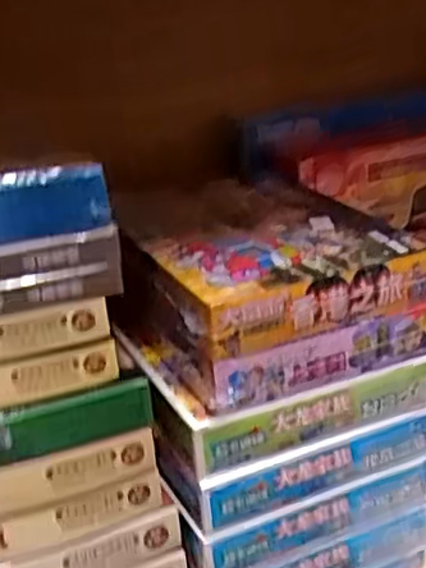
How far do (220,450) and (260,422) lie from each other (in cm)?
2.5

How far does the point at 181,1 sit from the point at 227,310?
358mm

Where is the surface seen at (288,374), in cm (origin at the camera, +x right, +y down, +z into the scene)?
(4.0, 4.8, 40.8)

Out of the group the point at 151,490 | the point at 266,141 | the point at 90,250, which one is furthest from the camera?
the point at 266,141

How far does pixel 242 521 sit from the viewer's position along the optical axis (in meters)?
0.422

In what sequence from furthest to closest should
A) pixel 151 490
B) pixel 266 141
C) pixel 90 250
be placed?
pixel 266 141
pixel 151 490
pixel 90 250

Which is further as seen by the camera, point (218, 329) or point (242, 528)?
point (242, 528)

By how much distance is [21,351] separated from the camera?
1.189ft

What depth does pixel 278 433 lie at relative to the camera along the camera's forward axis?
41.6 cm

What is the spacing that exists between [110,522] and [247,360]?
0.372 ft

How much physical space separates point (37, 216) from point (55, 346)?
62 mm

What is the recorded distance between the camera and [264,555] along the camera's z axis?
43.8cm

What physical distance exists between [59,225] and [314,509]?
22.0 centimetres

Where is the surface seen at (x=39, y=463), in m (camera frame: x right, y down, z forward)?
(-0.084, 0.088, 0.383)

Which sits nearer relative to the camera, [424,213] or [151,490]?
[151,490]

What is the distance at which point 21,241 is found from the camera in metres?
0.348

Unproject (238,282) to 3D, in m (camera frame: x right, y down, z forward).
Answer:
(0.013, 0.000, 0.396)

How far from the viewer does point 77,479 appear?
394 millimetres

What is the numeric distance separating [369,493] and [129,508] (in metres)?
0.148

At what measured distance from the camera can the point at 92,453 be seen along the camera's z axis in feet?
1.287

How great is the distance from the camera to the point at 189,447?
0.418 metres

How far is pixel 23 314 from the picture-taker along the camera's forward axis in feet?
1.176
